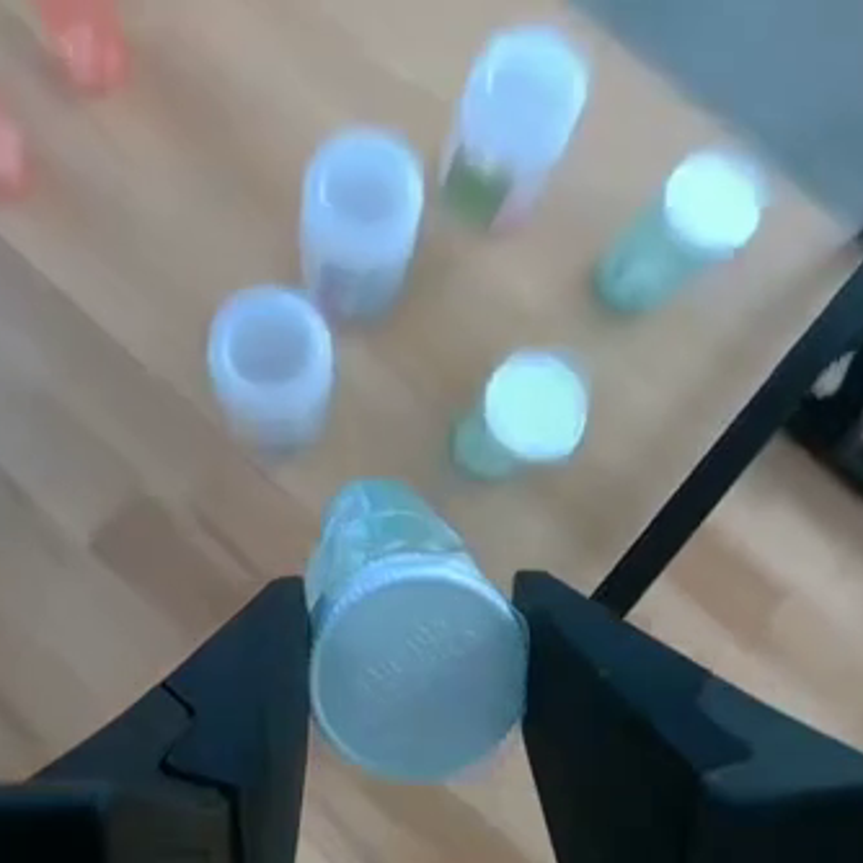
| the pale teal bottle @ [691, 231] distance from lens | 9 inches |
| breadth of the pale teal bottle @ [691, 231] | 1 inch |
